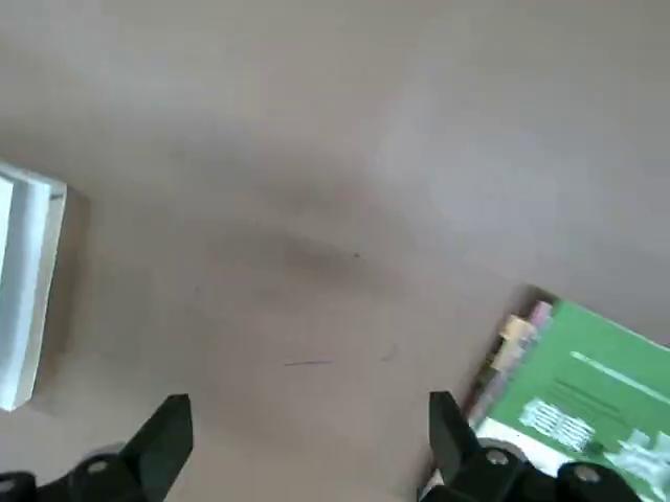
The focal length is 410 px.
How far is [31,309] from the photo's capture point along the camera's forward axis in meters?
0.396

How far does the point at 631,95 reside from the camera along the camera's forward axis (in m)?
0.317

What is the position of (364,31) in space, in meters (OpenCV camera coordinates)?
(0.024, -0.184, 0.335)

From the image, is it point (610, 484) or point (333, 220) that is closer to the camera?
point (610, 484)

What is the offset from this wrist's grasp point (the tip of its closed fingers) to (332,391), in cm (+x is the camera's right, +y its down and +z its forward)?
(0.5, 7.9, 23.3)

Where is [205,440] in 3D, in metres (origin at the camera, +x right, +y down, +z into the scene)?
(-0.135, 0.194, 0.415)

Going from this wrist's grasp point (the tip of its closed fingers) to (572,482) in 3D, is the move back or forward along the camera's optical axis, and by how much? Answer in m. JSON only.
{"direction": "back", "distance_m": 0.069}

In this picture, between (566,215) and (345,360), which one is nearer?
(566,215)

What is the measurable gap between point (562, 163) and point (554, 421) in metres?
0.210

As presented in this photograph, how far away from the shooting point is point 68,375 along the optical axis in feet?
1.393

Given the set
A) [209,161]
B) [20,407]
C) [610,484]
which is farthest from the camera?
[20,407]

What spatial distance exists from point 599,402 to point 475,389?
3.71 inches

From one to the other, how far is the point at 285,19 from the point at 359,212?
0.577 ft

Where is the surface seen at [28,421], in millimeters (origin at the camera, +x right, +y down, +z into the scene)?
(-336, 185, 440)

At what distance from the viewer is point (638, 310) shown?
340 mm

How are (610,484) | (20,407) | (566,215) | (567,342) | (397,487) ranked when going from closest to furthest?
1. (610,484)
2. (567,342)
3. (566,215)
4. (397,487)
5. (20,407)

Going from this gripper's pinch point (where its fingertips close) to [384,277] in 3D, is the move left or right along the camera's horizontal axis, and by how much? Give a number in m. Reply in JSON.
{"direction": "right", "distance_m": 0.052}

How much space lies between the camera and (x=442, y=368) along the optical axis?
0.371 m

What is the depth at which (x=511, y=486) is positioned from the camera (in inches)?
3.39

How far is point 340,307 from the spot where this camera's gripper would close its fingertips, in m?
0.219

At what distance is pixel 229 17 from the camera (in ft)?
1.139

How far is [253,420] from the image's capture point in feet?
1.326

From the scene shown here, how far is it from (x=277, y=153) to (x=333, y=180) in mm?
55

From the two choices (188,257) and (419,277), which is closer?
(419,277)

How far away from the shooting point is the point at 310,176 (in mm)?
359

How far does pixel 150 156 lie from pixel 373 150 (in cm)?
20.7

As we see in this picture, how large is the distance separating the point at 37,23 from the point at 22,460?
0.455 metres
